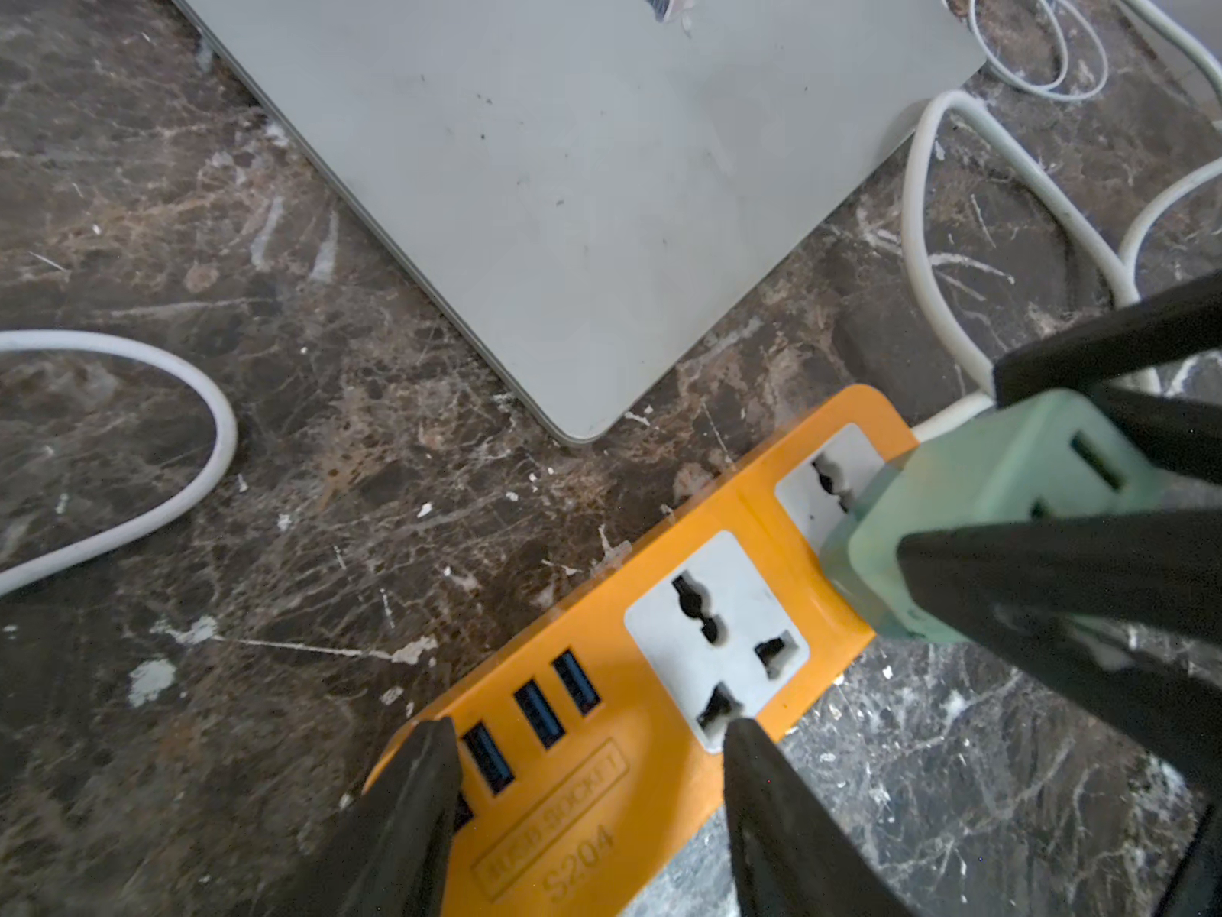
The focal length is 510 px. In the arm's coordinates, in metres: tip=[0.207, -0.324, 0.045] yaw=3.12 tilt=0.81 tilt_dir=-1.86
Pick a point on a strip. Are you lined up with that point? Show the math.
Strip: at (571, 801)
Going straight down, the gripper lands at: (573, 740)
Error right in the image: about -0.001 m
Error up in the image: about -0.009 m
Image right, in the arm's axes = (cos(yaw), sin(yaw)) = (cos(3.12), sin(3.12)) = (-1.000, 0.022)
Image up, in the arm's axes = (-sin(yaw), cos(yaw)) = (-0.022, -1.000)
Move = error right * image right + error up * image up = -0.001 * (-1.000, 0.022) + (-0.009) * (-0.022, -1.000) = (0.001, 0.009) m
Goal = tip + move = (0.207, -0.324) + (0.001, 0.009) = (0.208, -0.315) m
Distance to move = sqrt(0.001^2 + 0.009^2) = 0.009 m
Lined up (within 0.02 m)? 0.009 < 0.02, so yes
